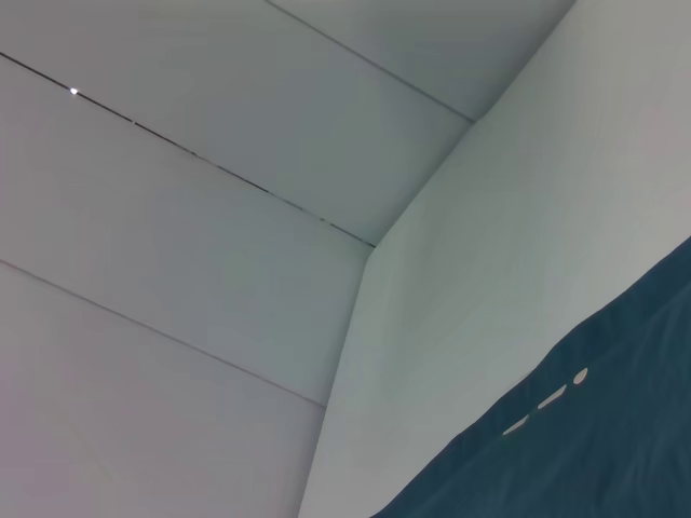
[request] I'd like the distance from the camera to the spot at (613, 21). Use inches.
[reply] Looks like 29.6 inches.
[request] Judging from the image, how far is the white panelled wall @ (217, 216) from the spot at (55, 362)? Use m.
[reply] Roughly 0.385 meters in a straight line.
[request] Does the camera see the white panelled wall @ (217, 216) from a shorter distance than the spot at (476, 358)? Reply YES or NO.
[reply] NO
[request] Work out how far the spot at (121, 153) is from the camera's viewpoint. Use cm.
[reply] Roughly 119.4 centimeters from the viewpoint.
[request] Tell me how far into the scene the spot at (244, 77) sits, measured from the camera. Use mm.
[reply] 1106 millimeters or so.
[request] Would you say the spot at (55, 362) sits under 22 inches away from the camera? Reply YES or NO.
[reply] NO
